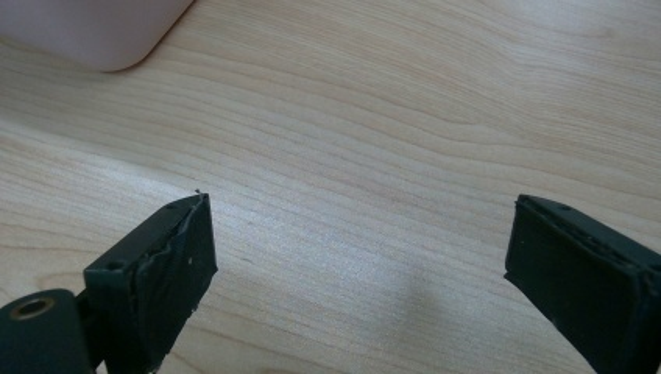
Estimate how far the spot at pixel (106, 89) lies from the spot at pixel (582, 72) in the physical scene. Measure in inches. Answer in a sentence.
The distance from the spot at pixel (582, 72) to the spot at pixel (106, 89) is 9.5 inches.

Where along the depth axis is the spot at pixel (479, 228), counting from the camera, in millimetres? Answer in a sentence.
The spot at pixel (479, 228) has a depth from the camera of 140 millimetres.

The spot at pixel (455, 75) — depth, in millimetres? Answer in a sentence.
The spot at pixel (455, 75) lies at roughly 173 millimetres from the camera.

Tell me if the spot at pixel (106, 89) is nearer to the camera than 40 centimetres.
yes

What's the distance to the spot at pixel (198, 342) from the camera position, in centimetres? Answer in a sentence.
The spot at pixel (198, 342) lies at roughly 11.8 centimetres from the camera.

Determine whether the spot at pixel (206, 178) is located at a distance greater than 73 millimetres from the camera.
yes

